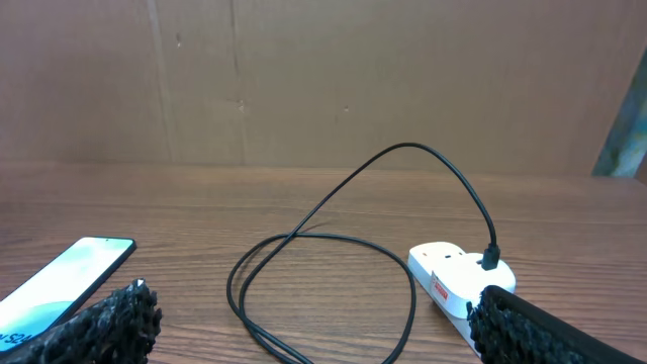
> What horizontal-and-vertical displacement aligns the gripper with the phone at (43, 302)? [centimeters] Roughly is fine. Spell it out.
Left by twenty-seven centimetres, down by seventeen centimetres.
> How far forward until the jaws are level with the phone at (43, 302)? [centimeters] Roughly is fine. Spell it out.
Seventeen centimetres.
